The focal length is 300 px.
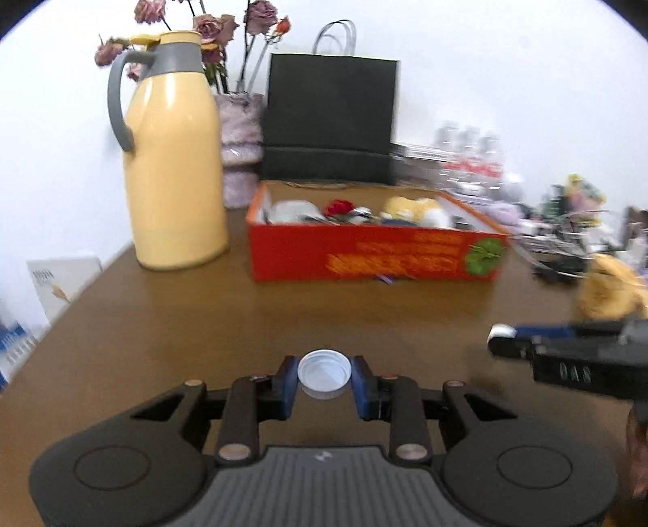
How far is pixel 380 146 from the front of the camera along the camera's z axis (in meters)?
0.53

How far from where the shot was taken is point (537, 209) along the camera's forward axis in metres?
0.70

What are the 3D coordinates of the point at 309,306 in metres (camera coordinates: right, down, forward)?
(-0.016, 0.014, 0.300)

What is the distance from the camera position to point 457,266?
350mm

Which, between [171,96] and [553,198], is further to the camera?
[553,198]

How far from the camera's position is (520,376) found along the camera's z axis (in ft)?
0.73

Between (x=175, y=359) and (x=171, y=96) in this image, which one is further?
(x=171, y=96)

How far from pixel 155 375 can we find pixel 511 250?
582mm

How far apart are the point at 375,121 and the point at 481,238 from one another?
1.079ft

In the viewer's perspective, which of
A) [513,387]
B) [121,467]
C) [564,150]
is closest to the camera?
[121,467]

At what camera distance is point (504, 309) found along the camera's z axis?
1.026 feet

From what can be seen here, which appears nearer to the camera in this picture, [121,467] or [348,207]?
[121,467]

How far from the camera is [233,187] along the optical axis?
566mm

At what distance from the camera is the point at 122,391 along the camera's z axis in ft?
0.61

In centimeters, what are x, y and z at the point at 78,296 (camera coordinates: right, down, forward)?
(-31.2, 0.6, 28.7)

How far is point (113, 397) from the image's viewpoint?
0.18 m

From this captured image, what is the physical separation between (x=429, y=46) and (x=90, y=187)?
3.127 feet

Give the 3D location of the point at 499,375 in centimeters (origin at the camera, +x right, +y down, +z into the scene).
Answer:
(15.2, 7.2, 22.5)

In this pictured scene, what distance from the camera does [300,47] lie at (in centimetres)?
49.6

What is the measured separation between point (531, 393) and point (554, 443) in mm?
202

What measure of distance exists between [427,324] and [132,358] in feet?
0.91

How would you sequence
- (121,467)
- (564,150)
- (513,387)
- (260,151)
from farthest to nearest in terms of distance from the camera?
1. (564,150)
2. (260,151)
3. (513,387)
4. (121,467)

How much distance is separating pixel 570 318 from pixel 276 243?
38.8cm
